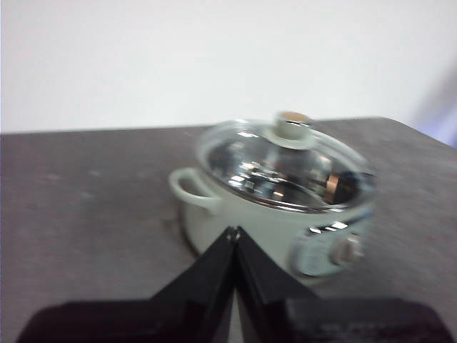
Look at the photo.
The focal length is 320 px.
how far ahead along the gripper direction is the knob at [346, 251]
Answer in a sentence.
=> The approach depth from the fingertips to the knob at [346, 251] is about 18.9 cm.
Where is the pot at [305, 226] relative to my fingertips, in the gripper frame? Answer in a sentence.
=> In the end effector's own frame, reaching the pot at [305, 226] takes a move of 7.3 cm to the right, 9.7 cm down and 17.7 cm forward.
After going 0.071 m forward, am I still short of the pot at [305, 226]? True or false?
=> true
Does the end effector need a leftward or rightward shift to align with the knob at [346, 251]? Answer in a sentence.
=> The side of the gripper that the knob at [346, 251] is on is the right.
